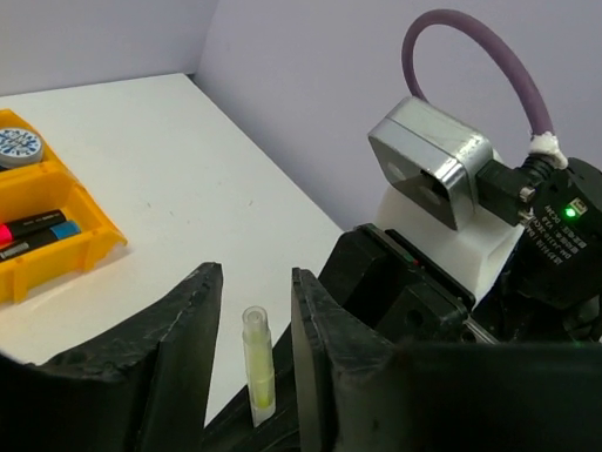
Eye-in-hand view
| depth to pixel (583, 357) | 4 cm. |
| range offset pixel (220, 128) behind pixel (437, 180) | 74 cm. |
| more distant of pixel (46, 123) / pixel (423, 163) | Pixel (46, 123). |
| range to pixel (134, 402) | 6 cm. |
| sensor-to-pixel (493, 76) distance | 65 cm. |
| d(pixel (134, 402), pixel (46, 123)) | 78 cm. |
